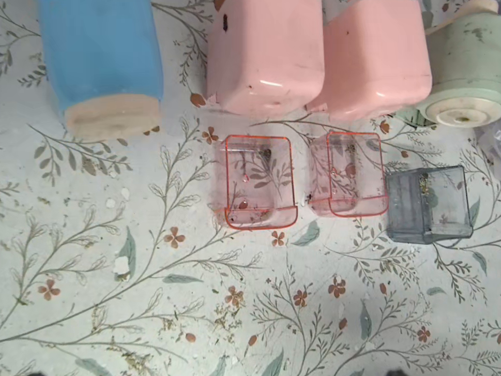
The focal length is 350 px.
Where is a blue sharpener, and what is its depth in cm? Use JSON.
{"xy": [99, 48], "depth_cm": 15.7}
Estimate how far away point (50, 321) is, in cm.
22.3
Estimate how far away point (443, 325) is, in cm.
32.0
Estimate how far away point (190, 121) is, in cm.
25.4
